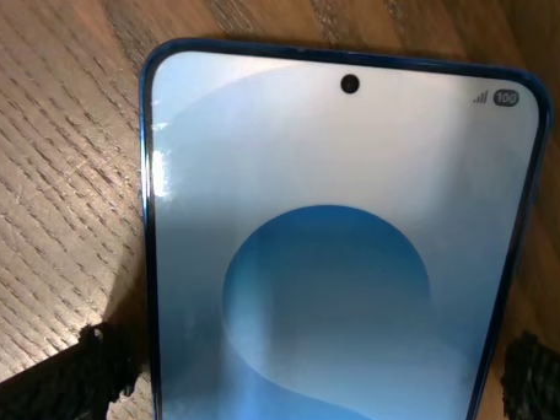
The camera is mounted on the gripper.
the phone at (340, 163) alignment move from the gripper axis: right 0.3 inches; up 1.9 inches
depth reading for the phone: 3.1 inches
